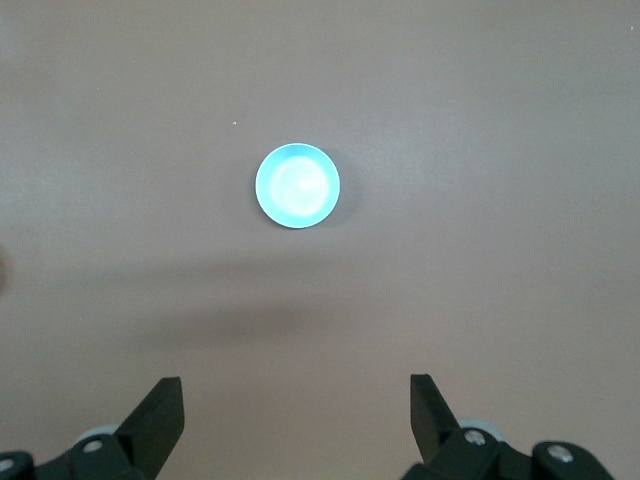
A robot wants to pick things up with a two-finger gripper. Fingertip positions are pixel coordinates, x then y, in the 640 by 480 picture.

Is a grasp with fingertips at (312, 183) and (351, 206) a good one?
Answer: Yes

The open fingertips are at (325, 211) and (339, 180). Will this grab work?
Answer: No

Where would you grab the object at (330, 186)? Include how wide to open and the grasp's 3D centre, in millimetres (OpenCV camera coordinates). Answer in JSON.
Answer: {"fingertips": [[317, 194], [346, 189]], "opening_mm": 44, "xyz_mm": [15, -75, 584]}

